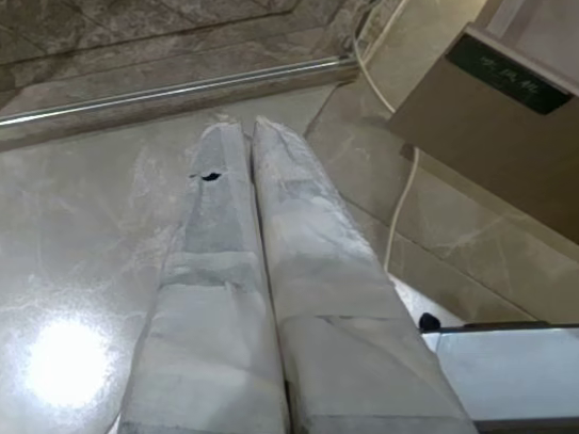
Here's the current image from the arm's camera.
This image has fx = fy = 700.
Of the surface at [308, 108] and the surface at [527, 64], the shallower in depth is the surface at [527, 64].
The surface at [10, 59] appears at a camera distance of 98.6 cm.
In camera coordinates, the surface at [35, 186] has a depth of 97.0 cm.
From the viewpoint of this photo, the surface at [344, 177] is 103.8 cm away.
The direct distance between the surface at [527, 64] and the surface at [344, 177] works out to 47.5 cm.
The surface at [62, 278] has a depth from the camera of 95.2 cm.
